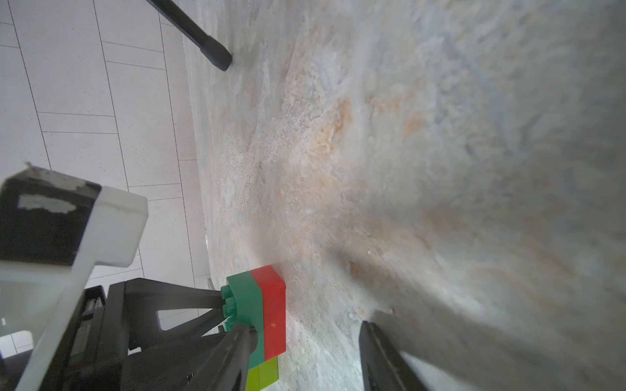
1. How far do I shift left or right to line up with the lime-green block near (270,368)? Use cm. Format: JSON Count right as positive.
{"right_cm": -3.2}
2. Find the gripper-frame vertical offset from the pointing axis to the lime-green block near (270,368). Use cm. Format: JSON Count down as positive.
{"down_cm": 13.4}
